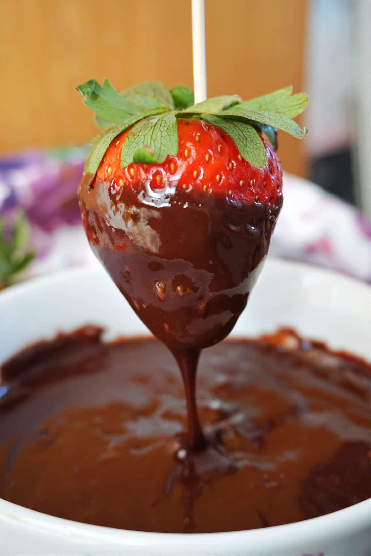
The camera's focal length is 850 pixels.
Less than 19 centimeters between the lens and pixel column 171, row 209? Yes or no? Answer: Yes.
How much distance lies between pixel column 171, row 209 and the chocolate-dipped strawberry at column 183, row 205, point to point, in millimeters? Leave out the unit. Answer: 2
